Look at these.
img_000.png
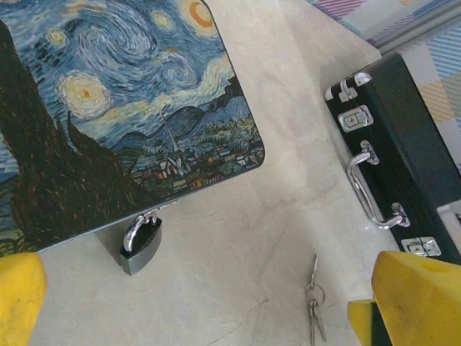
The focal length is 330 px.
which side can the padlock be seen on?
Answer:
left
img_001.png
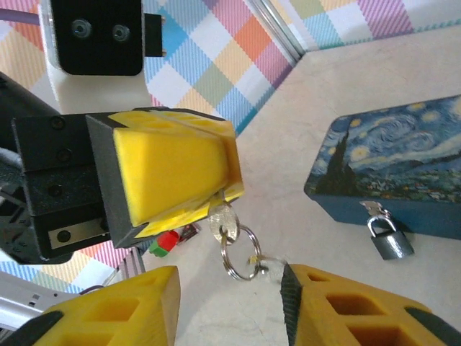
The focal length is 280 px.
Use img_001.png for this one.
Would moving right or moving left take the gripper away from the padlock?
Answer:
left
